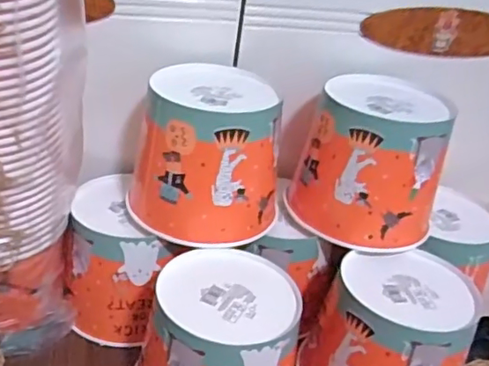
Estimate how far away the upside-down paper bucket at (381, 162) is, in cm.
58.8
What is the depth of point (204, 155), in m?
0.505
